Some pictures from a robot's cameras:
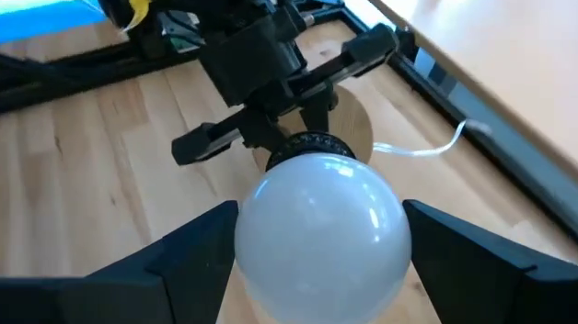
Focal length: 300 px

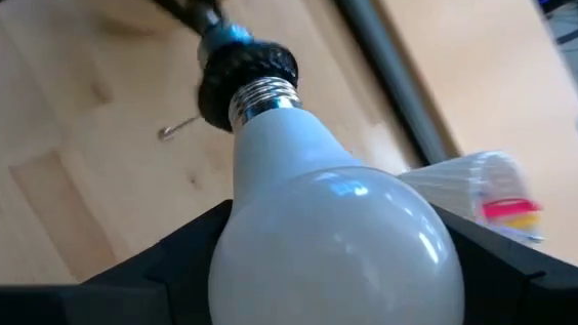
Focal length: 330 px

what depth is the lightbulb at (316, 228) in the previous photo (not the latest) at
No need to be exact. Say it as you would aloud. Nine centimetres
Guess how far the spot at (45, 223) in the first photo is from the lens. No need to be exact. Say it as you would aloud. Thirty-six centimetres
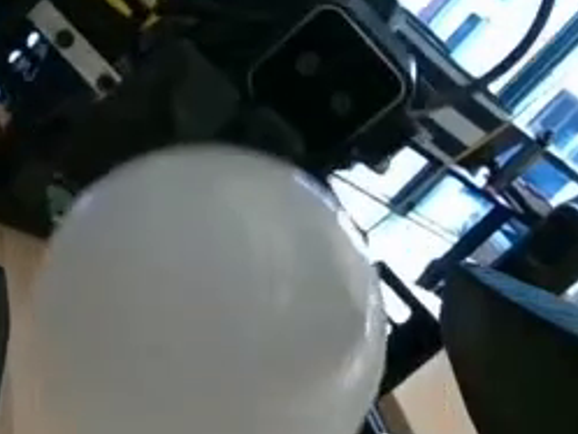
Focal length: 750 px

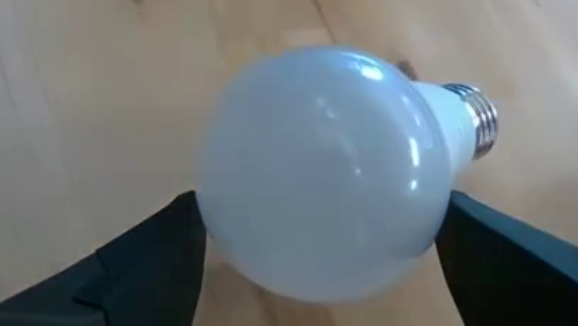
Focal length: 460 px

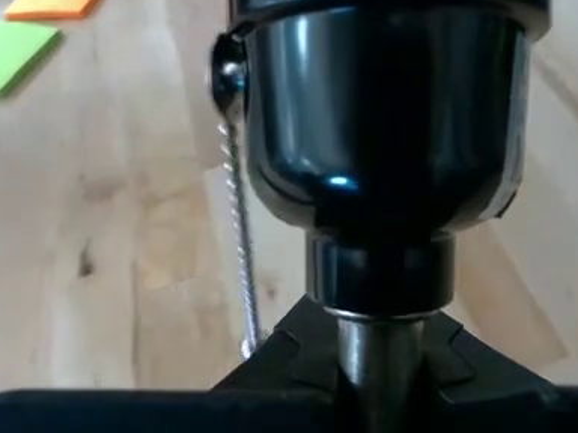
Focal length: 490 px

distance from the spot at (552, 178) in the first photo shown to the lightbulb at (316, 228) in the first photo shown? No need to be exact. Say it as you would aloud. Forty-eight centimetres
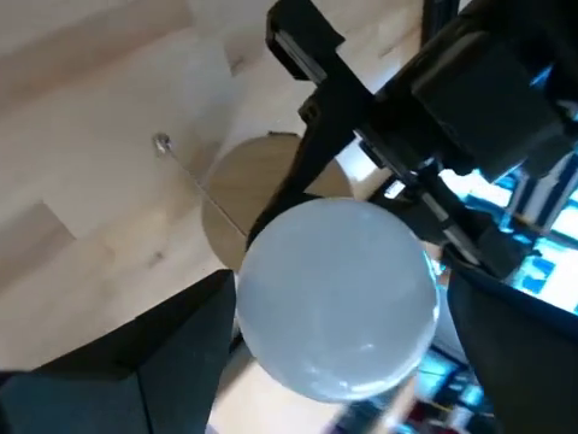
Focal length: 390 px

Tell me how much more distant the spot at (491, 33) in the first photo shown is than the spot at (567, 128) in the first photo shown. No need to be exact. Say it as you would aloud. Fourteen centimetres
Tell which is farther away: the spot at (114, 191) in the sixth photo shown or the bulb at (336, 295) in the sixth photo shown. The spot at (114, 191) in the sixth photo shown
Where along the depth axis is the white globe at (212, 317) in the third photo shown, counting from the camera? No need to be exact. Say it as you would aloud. Eleven centimetres
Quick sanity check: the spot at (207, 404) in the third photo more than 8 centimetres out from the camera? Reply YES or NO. YES
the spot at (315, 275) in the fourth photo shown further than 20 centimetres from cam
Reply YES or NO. NO
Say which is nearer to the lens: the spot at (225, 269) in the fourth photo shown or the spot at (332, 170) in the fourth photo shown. The spot at (332, 170) in the fourth photo shown
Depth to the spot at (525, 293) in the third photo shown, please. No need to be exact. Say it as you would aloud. Ten centimetres
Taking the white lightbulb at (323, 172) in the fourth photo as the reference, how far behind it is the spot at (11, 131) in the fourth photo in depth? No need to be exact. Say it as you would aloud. Three centimetres
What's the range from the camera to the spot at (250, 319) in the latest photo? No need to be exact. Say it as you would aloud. Eleven centimetres
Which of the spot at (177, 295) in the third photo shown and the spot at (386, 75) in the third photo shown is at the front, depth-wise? The spot at (177, 295) in the third photo shown
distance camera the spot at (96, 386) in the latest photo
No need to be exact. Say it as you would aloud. Five centimetres
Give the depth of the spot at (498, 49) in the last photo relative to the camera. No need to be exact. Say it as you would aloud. Thirteen centimetres
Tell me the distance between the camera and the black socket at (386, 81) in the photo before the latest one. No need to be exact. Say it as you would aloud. Six centimetres
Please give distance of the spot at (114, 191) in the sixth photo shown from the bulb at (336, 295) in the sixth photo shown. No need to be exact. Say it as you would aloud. Twenty-six centimetres
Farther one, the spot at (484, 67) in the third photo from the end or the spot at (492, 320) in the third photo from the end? The spot at (484, 67) in the third photo from the end
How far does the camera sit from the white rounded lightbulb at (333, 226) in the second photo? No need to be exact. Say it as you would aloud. Six centimetres
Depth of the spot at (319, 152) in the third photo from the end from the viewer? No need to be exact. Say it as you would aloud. Nine centimetres
